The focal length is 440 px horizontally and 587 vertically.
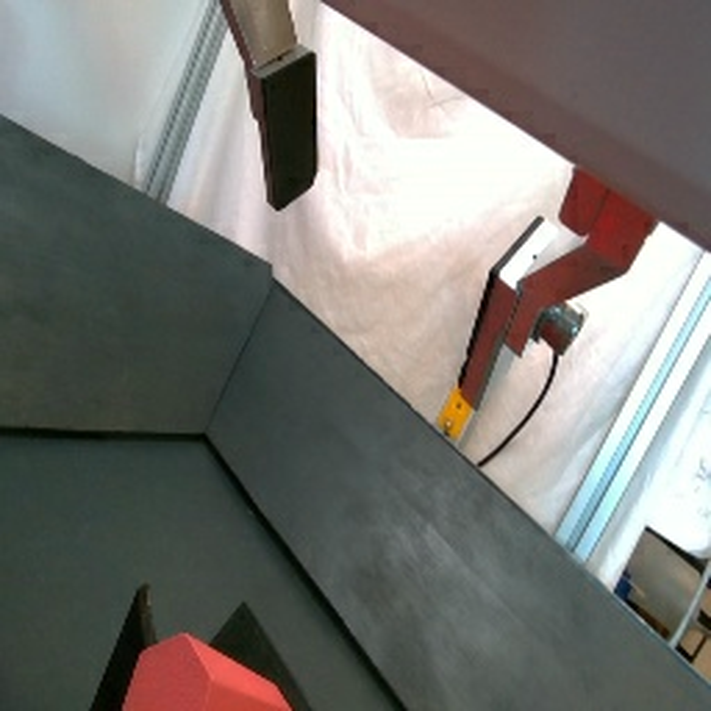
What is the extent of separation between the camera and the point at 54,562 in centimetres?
29.4

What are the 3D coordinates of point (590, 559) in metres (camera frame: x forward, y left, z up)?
(0.487, -0.275, -0.171)

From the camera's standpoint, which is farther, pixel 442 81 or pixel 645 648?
pixel 442 81

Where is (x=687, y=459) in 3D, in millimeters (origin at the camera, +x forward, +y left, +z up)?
(475, -376, -84)

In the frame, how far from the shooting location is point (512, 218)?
1.890 feet

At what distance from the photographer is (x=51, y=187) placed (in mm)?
403

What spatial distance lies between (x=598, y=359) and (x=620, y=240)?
0.517m

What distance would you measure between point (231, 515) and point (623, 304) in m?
0.493

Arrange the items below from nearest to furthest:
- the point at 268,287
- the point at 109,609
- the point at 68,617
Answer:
1. the point at 68,617
2. the point at 109,609
3. the point at 268,287

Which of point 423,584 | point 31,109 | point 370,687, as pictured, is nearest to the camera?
point 370,687

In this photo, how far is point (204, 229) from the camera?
559mm

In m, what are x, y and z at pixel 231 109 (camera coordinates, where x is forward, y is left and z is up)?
(0.896, 0.239, 0.386)

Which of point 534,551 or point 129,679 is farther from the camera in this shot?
point 534,551

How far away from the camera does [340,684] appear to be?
362 millimetres

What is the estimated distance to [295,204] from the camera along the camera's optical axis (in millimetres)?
777

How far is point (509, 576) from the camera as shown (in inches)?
16.94

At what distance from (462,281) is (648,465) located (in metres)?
0.275

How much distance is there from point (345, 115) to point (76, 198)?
469 mm

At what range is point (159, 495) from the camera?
407 mm

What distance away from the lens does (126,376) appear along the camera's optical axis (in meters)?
0.442

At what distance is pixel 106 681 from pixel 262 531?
9.41 inches

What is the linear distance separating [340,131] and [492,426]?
450 mm

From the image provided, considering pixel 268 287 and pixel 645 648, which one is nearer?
pixel 645 648
